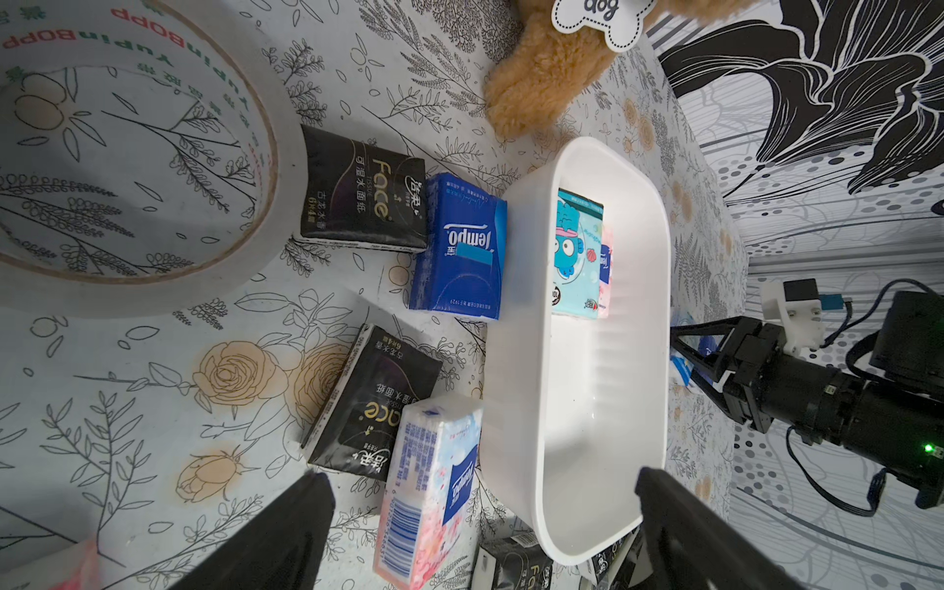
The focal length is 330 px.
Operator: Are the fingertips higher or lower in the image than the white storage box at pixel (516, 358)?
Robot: lower
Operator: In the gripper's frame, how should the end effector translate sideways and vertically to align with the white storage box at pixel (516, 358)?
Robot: right: 2.3 cm, down: 3.2 cm
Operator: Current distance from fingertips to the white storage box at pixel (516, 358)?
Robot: 10.6 cm
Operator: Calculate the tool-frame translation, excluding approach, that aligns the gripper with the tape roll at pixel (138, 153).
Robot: left: 13.1 cm, up: 7.6 cm
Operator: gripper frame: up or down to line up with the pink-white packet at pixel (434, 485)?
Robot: down
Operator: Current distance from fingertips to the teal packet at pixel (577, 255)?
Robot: 14.7 cm
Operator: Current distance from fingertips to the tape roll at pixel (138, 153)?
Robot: 16.9 cm
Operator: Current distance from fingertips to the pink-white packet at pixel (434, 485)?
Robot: 6.9 cm
